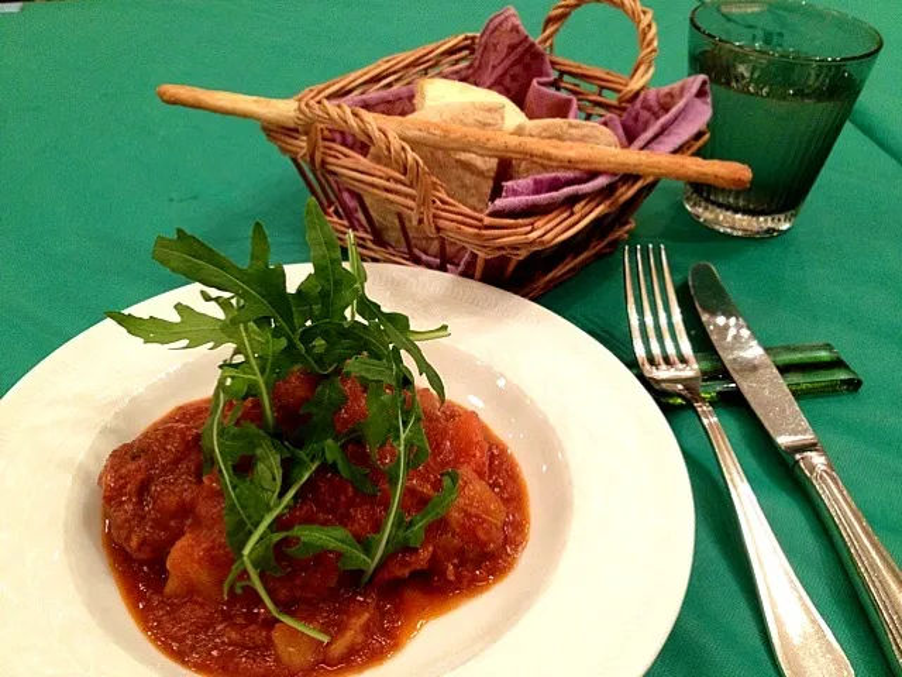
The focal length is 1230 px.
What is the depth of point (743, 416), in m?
0.484
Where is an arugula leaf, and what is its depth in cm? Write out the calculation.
Pixel: (395, 481)
Edges: (367, 580), (398, 351)
Apparent span = √((398 − 367)² + (580 − 351)²) = 231 px
Actual span ≈ 7.6 cm
Depth = focal length × actual span / apparent span = 1230 × 7.6 / 231 = 40.5 cm
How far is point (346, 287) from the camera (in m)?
0.422
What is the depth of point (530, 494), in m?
0.453
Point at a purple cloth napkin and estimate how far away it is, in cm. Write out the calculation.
Pixel: (539, 100)
Edges: (347, 98), (696, 131)
Apparent span = √((696 − 347)² + (131 − 98)²) = 351 px
Actual span ≈ 16.0 cm
Depth = focal length × actual span / apparent span = 1230 × 16.0 / 351 = 56.1 cm
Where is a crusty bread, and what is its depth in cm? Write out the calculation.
Pixel: (447, 171)
Edges: (399, 247), (486, 102)
Apparent span = √((486 − 399)² + (247 − 102)²) = 169 px
Actual span ≈ 7.1 cm
Depth = focal length × actual span / apparent span = 1230 × 7.1 / 169 = 51.7 cm
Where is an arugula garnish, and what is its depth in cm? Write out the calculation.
Pixel: (327, 353)
Edges: (255, 226), (327, 641)
Apparent span = √((327 − 255)² + (641 − 226)²) = 421 px
Actual span ≈ 14.0 cm
Depth = focal length × actual span / apparent span = 1230 × 14.0 / 421 = 40.9 cm
